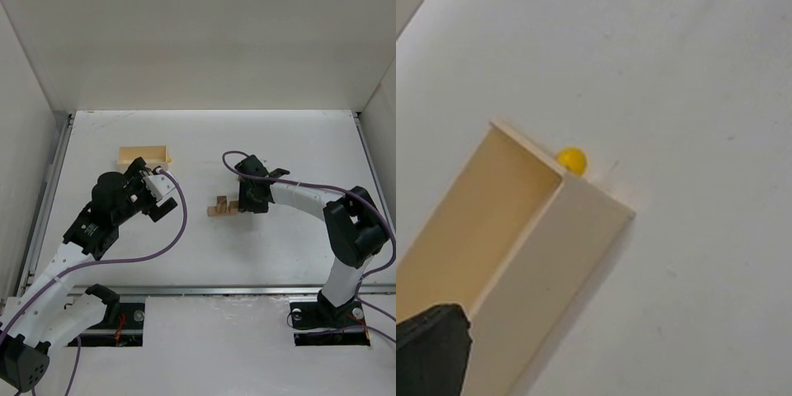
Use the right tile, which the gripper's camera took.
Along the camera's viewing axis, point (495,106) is 54 centimeters out.
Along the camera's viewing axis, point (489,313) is 40 centimeters out.
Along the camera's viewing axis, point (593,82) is 49 centimeters out.
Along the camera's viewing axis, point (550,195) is 48 centimeters out.
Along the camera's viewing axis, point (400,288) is 44 centimeters out.
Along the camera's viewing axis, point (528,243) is 39 centimeters out.
